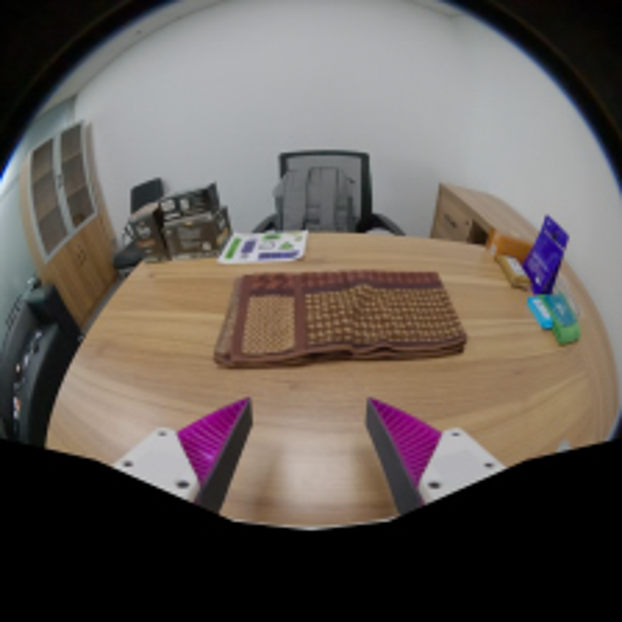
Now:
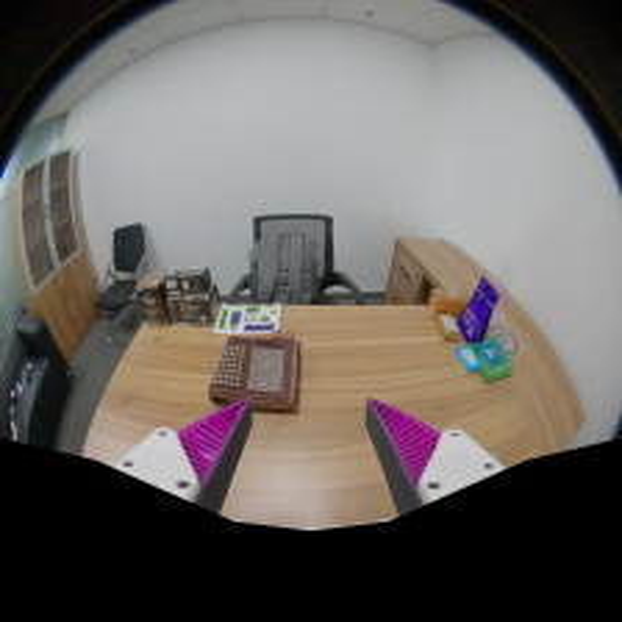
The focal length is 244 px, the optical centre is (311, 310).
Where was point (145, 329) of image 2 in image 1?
[141, 267]
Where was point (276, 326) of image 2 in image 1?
[300, 253]
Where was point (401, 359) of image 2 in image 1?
[467, 302]
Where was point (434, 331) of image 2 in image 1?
[499, 275]
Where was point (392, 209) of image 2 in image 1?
[433, 159]
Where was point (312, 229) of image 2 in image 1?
[346, 165]
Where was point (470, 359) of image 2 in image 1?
[544, 312]
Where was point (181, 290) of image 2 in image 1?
[180, 211]
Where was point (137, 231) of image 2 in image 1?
[156, 187]
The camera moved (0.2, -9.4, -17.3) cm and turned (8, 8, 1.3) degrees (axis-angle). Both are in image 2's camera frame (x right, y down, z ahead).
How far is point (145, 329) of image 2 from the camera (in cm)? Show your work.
Same point in image 1: (141, 267)
Lens distortion: too large to triangulate
Depth by eye ~ 64.1 cm
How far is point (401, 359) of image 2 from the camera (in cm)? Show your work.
Same point in image 1: (467, 302)
Lens distortion: too large to triangulate
Depth by eye ~ 59.9 cm
